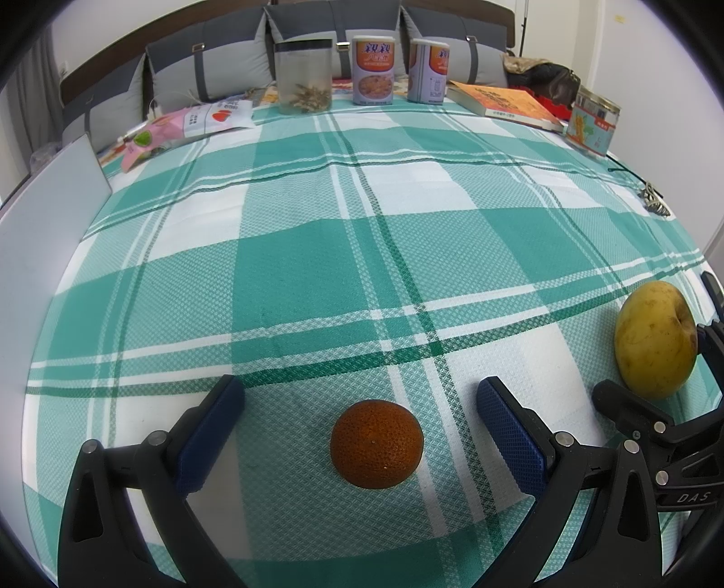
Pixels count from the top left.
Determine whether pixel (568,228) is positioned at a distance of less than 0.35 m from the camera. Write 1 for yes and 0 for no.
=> 1
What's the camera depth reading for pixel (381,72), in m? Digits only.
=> 0.306
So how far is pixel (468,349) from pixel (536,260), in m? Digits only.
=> 0.090
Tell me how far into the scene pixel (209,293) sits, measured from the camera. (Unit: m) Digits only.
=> 0.141
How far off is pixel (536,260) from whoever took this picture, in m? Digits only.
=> 0.156
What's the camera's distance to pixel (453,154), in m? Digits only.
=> 0.242
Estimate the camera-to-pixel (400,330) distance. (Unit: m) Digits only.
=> 0.126
